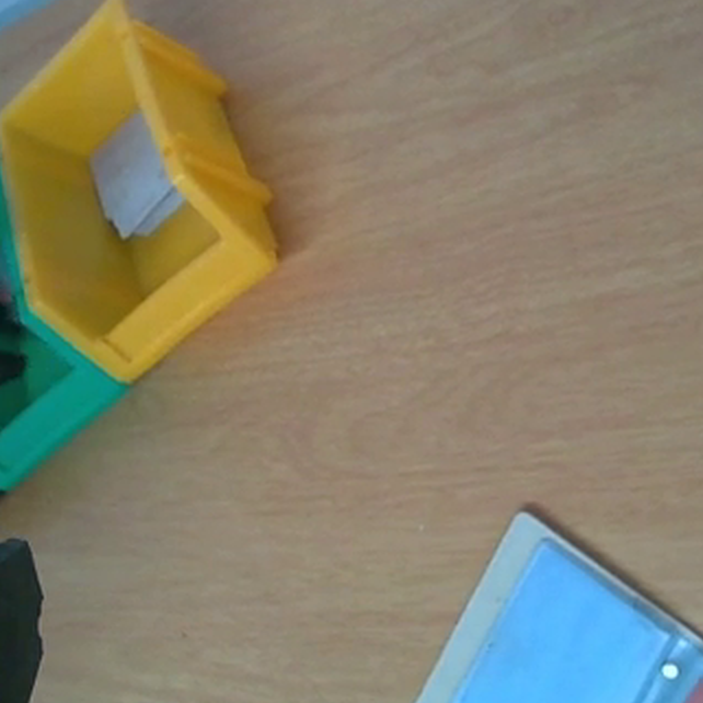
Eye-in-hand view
1. Estimate how far the card holder at x=601, y=695 sits to the left or right of the gripper tips.
Right: 2.7 in
2. How far up or down in the gripper frame must the TCP shift to be aligned with the card holder at x=601, y=695?
Down: 8.2 in
3. Report the distance the card holder at x=601, y=695 lies ahead of the fingertips along the gripper's heading.
6.0 in
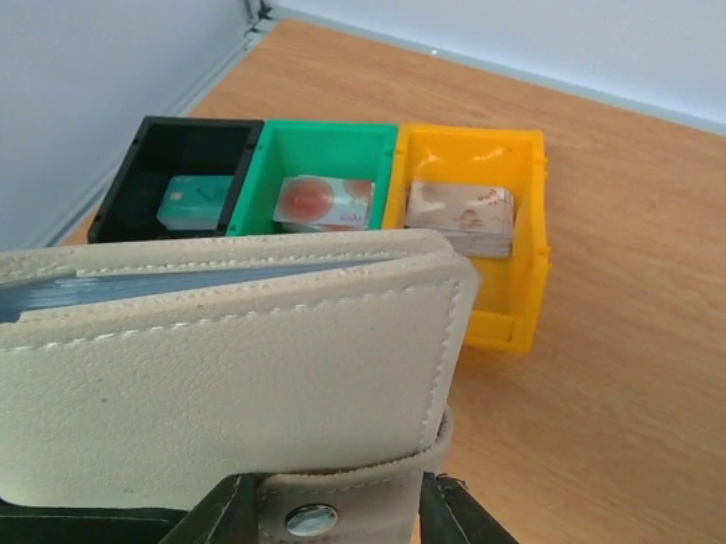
4. Estimate how far the reddish card sits to the left or right of the gripper tips.
Left: 0.6 in
5. How far up or down in the gripper frame must the TCP shift to be aligned with the card holder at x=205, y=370?
Up: 1.3 in
6. Report the distance the reddish card lies ahead of the fingertips along the gripper's heading.
16.4 in
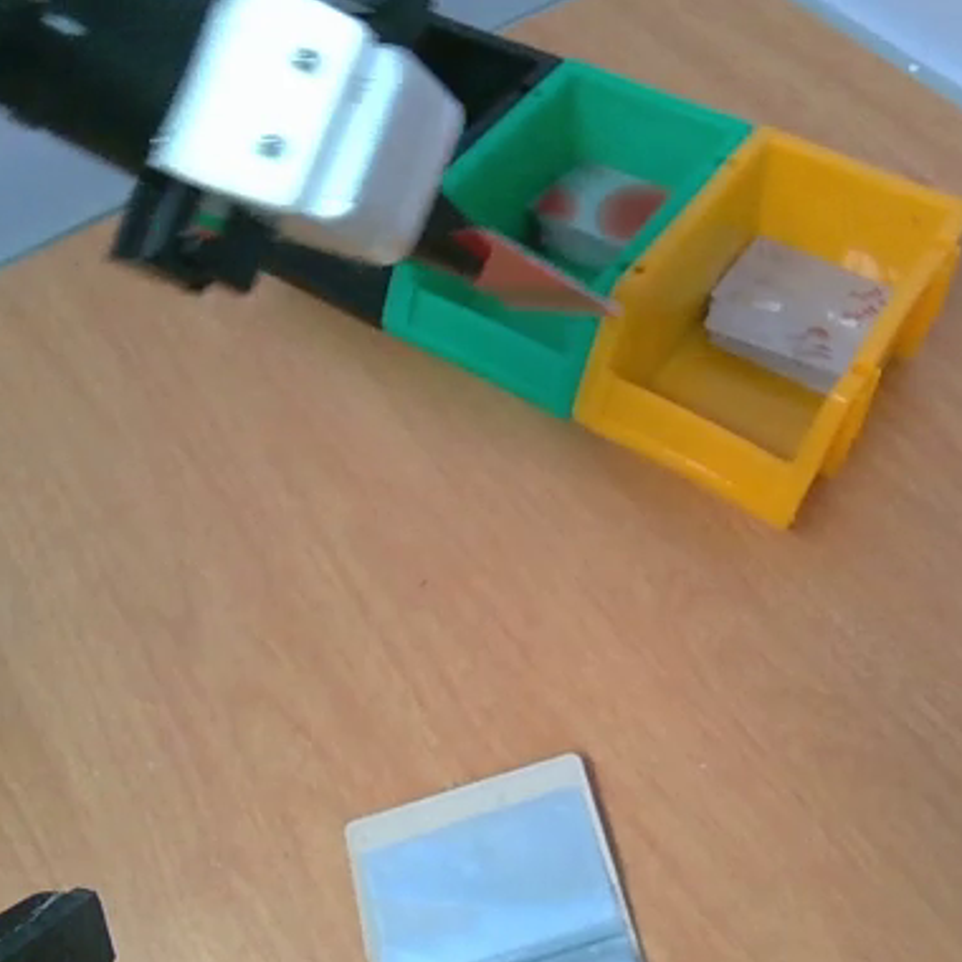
7. Estimate how far the reddish credit card sits to the left or right of the gripper tips.
Left: 0.6 in
8. How far up or down in the gripper frame must the TCP shift to be aligned with the reddish credit card?
Up: 1.0 in
9. Report the distance the reddish credit card lies ahead of the fingertips along the gripper's heading.
10.5 in
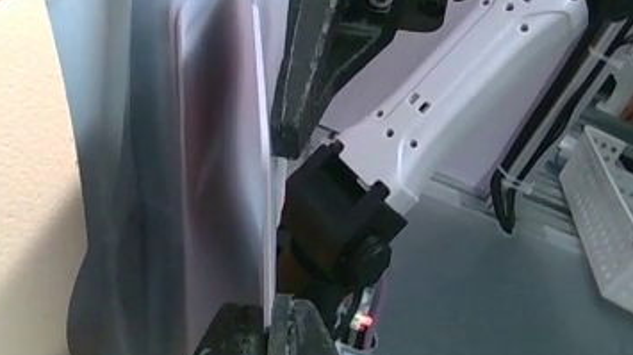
10. Estimate how far the reddish card at x=218, y=116 sits to the left or right of the gripper tips.
Left: 0.3 in
11. How far up or down in the gripper frame must the TCP shift to be aligned with the reddish card at x=218, y=116?
Up: 0.6 in
12. Report the distance the reddish card at x=218, y=116 lies ahead of the fingertips along the gripper's heading.
1.3 in
